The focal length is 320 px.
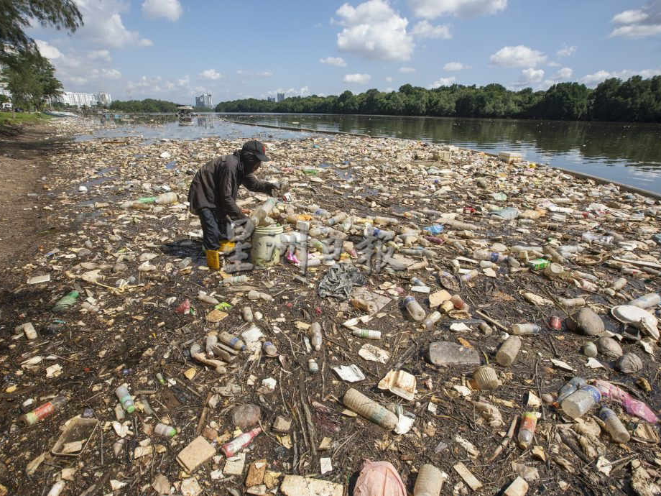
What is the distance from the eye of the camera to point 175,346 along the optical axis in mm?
2790

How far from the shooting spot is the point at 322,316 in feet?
10.9

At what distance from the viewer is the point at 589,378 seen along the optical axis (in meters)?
2.78

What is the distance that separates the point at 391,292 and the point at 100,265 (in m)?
3.74

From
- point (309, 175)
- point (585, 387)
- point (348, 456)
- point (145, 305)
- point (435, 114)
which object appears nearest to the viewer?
point (348, 456)

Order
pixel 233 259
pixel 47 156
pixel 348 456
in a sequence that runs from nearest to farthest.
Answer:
pixel 348 456 → pixel 233 259 → pixel 47 156

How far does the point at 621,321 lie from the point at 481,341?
1553 millimetres

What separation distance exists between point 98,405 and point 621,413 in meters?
3.75

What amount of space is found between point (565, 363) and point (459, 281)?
1.42m

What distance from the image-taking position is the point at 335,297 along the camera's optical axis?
362cm

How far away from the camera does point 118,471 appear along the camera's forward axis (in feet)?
6.01

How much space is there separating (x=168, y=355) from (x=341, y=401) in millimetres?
1498

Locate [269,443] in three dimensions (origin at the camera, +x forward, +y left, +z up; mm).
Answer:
(2101, 407, -1274)

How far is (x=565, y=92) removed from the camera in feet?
197

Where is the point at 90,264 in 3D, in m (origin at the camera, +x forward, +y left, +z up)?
(4.04, 3.10, -0.22)

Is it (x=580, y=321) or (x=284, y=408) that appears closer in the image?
(x=284, y=408)

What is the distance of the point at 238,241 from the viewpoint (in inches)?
173

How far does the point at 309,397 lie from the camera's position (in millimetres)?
2444

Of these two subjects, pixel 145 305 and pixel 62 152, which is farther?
pixel 62 152

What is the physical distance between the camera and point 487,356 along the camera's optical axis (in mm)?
2993

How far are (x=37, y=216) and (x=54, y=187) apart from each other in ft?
8.62

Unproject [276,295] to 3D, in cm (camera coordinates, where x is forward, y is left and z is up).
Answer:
(360, 62, -53)

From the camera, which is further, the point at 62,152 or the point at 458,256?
the point at 62,152
